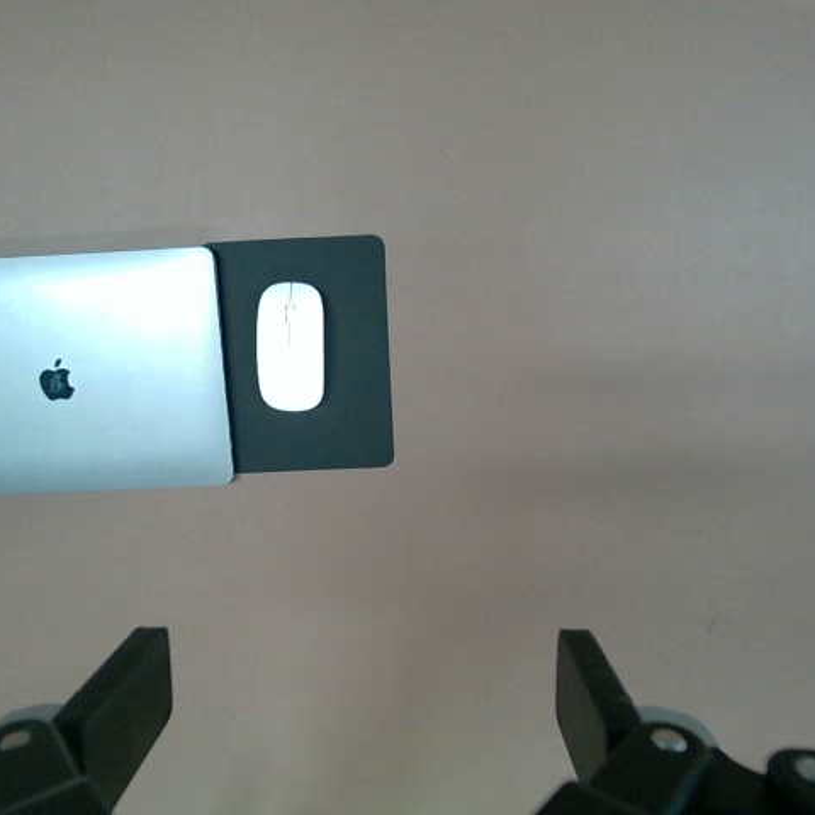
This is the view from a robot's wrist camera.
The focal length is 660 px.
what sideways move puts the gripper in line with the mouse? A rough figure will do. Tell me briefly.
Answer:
Something like 9 cm to the left.
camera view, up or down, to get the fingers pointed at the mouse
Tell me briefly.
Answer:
Needs to go up.
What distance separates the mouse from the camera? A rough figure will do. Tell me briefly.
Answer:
58 cm or so.
